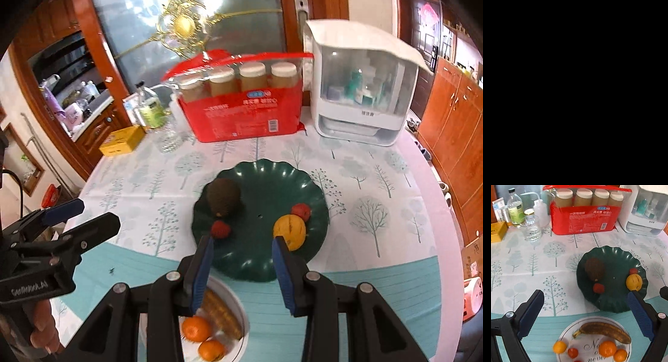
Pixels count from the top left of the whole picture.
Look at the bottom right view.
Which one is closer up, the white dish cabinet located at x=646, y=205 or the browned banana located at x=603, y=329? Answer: browned banana
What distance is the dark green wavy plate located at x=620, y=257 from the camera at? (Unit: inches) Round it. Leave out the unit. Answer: 16
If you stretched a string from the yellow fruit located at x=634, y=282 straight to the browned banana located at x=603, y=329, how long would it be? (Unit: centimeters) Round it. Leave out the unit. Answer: 16
